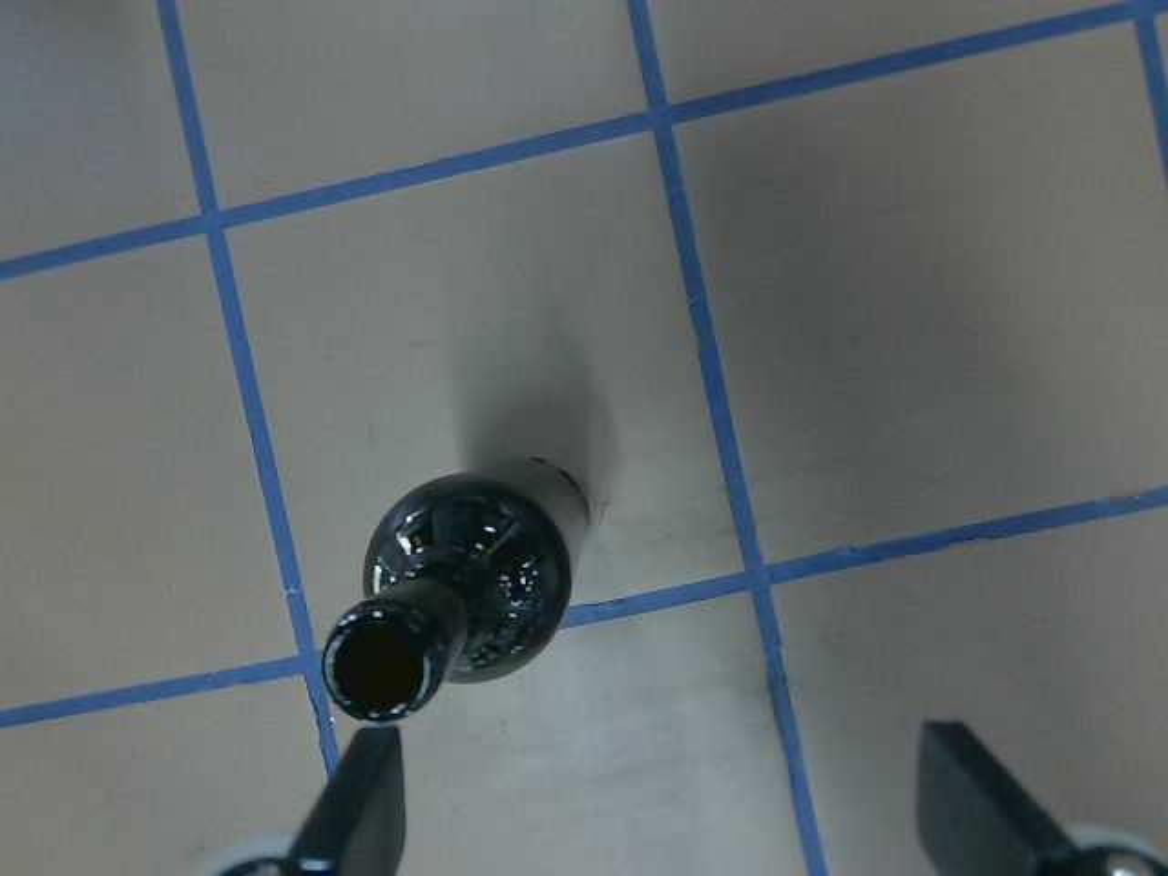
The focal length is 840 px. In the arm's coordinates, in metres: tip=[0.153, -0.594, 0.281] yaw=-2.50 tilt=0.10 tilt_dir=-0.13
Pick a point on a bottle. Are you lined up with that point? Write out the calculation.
Bottle: pixel (468, 561)
Going straight down, the gripper lands at: (651, 530)
Offset right in the image ≈ -0.058 m
Offset up in the image ≈ 0.016 m (measured parallel to the ground, though from here the point appears below the landing spot)
Image right, in the arm's axes = (cos(yaw), sin(yaw)) = (cos(-2.50), sin(-2.50)) = (-0.801, -0.598)
Image up, in the arm's axes = (-sin(yaw), cos(yaw)) = (0.598, -0.801)
Move = offset right × image right + offset up × image up = -0.058 × (-0.801, -0.598) + 0.016 × (0.598, -0.801) = (0.056, 0.022) m
New position = tip + move = (0.153, -0.594) + (0.056, 0.022) = (0.209, -0.572) m
Distance to move = √(0.056² + 0.022²) = 0.060 m
Lined up (within 0.02 m)? 0.060 ≥ 0.02, so no
